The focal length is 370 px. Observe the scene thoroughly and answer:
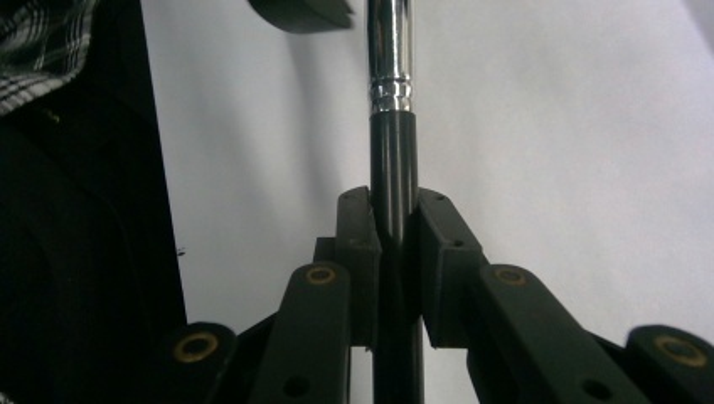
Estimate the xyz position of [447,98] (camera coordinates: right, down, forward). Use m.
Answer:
(0.043, -0.049, 0.174)

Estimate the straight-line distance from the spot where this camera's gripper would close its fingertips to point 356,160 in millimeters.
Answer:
59

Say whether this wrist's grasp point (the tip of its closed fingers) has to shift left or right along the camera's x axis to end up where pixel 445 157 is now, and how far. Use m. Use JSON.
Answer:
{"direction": "right", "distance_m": 0.032}

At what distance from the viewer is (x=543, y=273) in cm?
15.8

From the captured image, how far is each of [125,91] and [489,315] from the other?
266 mm

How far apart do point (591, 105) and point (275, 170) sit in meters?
0.155

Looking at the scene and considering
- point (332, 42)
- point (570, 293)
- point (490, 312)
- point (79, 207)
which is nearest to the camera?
point (490, 312)

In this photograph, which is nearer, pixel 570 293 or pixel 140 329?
pixel 570 293

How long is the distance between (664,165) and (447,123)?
0.105 meters

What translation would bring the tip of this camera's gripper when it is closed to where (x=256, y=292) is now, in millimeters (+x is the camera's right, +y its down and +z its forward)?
(-50, 31, 39)

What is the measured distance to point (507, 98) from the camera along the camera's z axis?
176 millimetres

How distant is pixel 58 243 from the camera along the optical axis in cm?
18.4

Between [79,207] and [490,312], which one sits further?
[79,207]

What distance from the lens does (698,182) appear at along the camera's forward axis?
0.171 metres

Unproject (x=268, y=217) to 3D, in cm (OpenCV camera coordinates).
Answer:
(-3.8, 0.7, 15.8)

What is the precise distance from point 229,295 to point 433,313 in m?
0.103

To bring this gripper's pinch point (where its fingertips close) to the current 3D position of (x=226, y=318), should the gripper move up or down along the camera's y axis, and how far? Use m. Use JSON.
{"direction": "down", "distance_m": 0.041}

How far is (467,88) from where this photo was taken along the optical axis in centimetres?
17.6

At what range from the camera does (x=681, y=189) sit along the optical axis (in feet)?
0.556

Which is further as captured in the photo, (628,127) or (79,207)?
(79,207)

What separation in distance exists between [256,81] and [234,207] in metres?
0.061

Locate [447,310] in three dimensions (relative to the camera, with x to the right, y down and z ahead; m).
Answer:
(0.019, 0.022, 0.075)

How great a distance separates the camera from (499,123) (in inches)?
6.80

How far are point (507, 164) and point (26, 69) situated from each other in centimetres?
29.8

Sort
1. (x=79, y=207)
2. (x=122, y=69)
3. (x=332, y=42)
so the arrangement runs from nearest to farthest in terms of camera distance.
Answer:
1. (x=332, y=42)
2. (x=79, y=207)
3. (x=122, y=69)

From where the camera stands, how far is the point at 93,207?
0.206m

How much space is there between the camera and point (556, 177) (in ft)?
0.551
